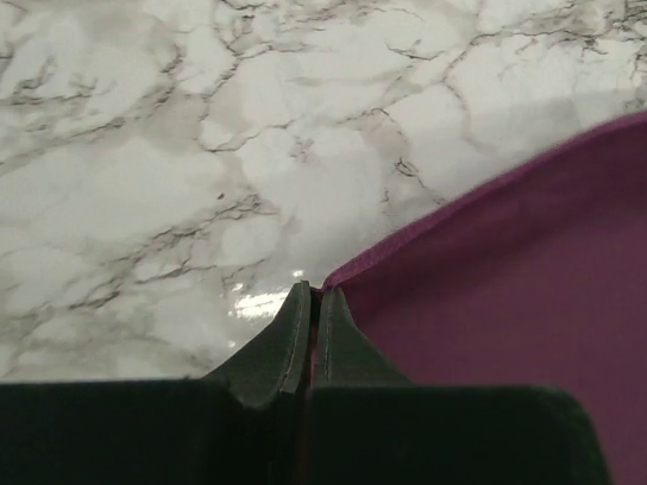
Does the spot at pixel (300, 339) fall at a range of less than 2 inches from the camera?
no

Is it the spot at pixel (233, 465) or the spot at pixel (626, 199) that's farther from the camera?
the spot at pixel (626, 199)

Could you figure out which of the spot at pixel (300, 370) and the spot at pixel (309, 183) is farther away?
the spot at pixel (309, 183)

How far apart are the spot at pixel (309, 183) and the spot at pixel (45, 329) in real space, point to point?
6.8 inches

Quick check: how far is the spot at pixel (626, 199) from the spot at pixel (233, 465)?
10.7 inches

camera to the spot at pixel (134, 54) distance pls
11.2 inches

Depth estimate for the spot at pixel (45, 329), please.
10.7 inches

